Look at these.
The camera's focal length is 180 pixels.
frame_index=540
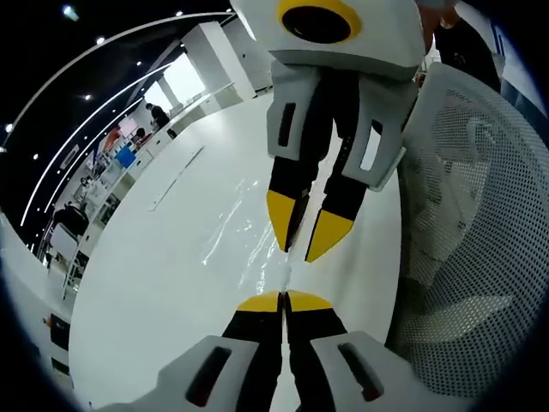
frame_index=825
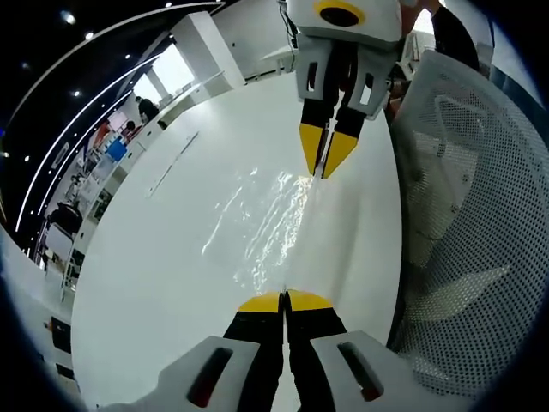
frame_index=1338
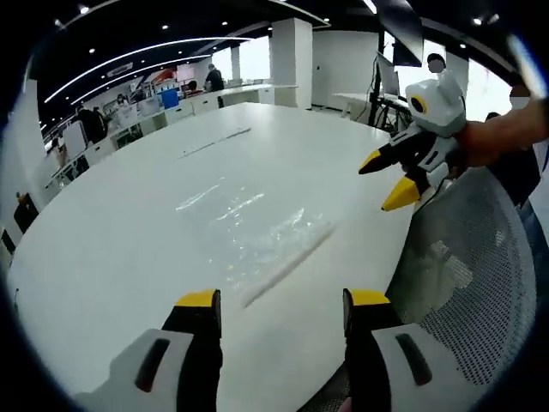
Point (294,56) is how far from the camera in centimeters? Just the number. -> 305.3
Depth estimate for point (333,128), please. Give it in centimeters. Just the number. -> 67.4
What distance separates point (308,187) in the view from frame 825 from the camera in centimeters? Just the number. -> 25.3
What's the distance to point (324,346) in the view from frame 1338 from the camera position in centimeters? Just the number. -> 14.5
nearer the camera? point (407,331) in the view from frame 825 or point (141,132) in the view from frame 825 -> point (407,331) in the view from frame 825
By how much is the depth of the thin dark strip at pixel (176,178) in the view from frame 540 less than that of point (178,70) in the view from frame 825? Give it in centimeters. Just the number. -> 283.7
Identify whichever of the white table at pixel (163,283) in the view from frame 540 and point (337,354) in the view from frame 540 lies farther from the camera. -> white table at pixel (163,283) in the view from frame 540
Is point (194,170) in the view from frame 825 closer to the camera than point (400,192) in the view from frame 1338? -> No.
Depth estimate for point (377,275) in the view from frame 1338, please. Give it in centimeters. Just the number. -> 20.6
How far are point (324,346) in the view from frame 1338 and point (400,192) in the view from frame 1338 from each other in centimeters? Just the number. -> 19.0
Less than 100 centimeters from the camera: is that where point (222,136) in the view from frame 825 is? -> Yes.
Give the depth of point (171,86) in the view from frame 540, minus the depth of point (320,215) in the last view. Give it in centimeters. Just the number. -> 367.0
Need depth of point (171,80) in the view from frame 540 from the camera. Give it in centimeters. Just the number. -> 378.7
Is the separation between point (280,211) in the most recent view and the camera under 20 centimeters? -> No.
